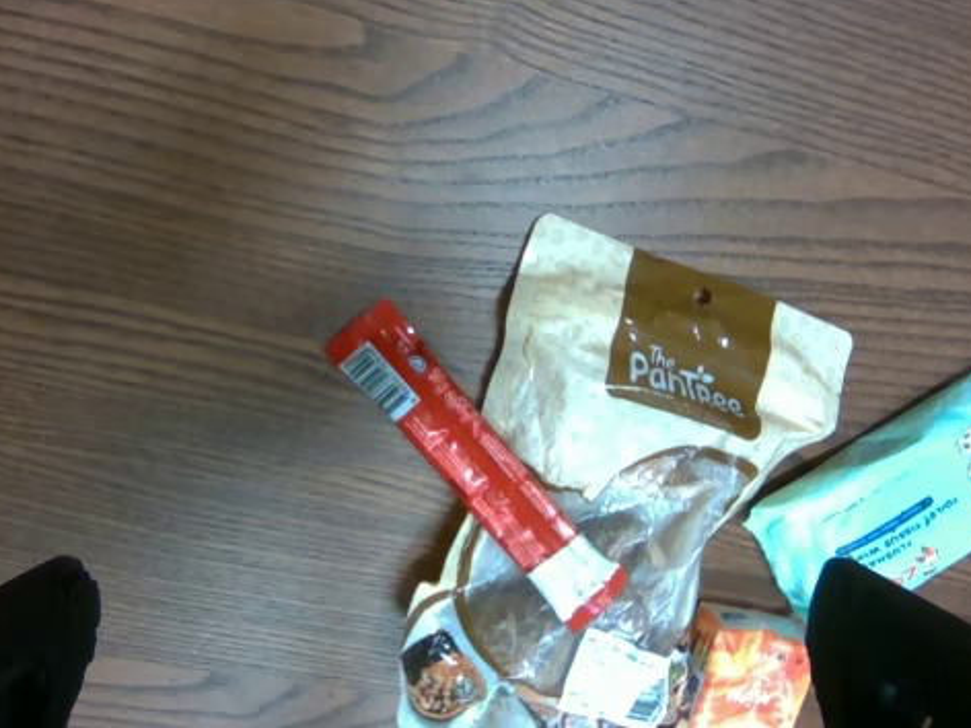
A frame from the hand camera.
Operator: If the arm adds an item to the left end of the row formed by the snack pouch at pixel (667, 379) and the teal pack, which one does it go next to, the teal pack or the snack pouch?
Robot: the snack pouch
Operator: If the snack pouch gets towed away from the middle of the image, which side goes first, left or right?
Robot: right
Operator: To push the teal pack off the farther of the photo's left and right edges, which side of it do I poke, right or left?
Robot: right
